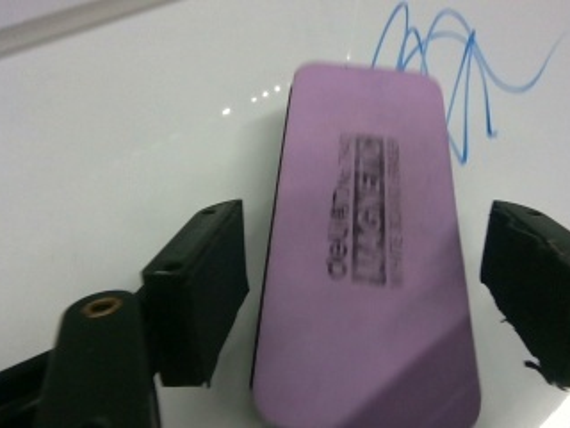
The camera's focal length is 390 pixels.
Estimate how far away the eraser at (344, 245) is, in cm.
8.8
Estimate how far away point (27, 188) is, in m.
0.133
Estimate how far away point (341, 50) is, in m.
0.179
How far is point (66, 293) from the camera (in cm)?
11.8
